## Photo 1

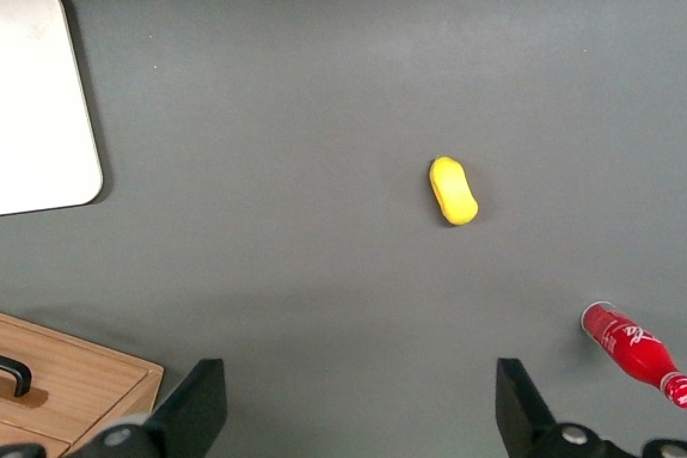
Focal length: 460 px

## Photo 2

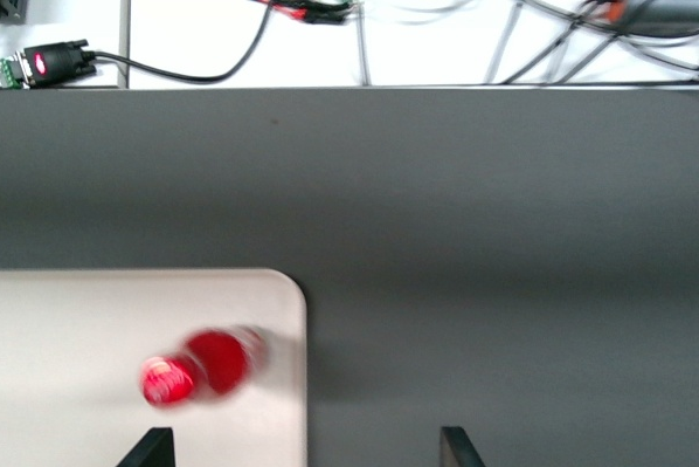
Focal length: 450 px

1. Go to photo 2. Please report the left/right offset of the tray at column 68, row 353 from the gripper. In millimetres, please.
left: 235
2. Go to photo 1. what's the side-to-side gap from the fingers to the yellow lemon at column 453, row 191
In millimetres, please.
right: 89
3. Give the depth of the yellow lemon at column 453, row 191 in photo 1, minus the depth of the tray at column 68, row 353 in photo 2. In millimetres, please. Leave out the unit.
127
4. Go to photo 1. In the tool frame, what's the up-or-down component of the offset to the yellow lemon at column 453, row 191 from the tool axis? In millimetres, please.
up: 25
